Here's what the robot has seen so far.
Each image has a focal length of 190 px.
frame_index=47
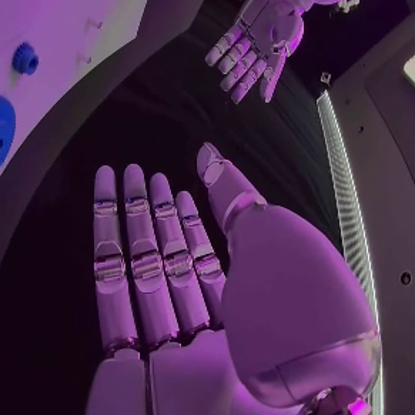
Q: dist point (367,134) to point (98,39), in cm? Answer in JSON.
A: {"estimate_cm": 198.3}
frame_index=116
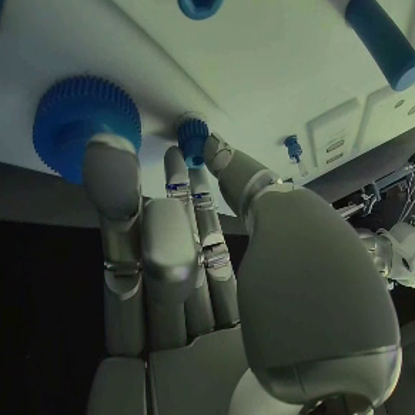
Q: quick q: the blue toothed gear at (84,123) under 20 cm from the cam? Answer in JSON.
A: {"estimate": true}
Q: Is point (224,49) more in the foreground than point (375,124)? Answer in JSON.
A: {"estimate": true}
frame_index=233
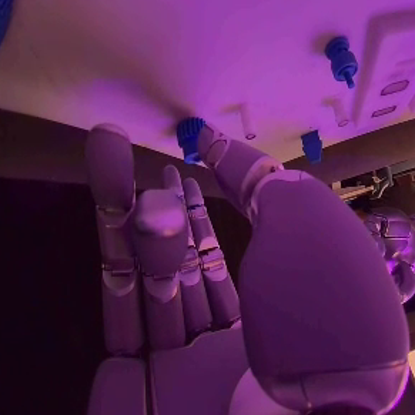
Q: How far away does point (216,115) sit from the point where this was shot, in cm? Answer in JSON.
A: {"estimate_cm": 12.6}
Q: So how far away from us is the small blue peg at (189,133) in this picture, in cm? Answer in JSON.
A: {"estimate_cm": 12.2}
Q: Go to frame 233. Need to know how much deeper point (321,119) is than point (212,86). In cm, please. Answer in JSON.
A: {"estimate_cm": 4.5}
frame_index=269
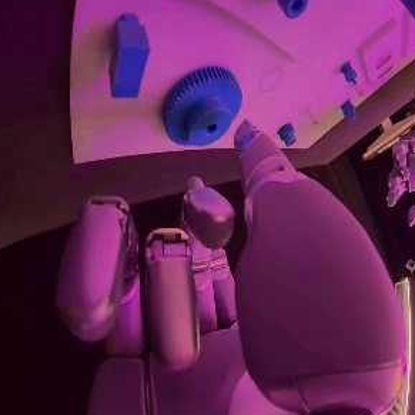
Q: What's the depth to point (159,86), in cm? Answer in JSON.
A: {"estimate_cm": 11.4}
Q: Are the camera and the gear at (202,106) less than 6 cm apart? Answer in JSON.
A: {"estimate": false}
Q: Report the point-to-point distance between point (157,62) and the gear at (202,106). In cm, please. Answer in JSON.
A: {"estimate_cm": 3.8}
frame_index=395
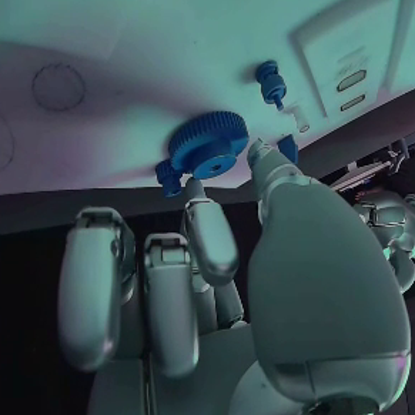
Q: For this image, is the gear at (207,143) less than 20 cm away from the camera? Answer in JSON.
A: {"estimate": true}
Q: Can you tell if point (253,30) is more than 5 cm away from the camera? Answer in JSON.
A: {"estimate": true}
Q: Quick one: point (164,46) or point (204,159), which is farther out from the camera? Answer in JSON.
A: {"estimate": "point (204,159)"}
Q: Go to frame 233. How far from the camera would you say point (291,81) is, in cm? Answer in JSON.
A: {"estimate_cm": 10.1}
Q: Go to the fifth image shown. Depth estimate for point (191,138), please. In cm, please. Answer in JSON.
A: {"estimate_cm": 11.7}
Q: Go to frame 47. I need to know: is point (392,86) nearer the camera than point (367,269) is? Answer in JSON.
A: {"estimate": false}
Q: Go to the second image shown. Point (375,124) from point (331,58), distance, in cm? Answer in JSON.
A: {"estimate_cm": 14.5}
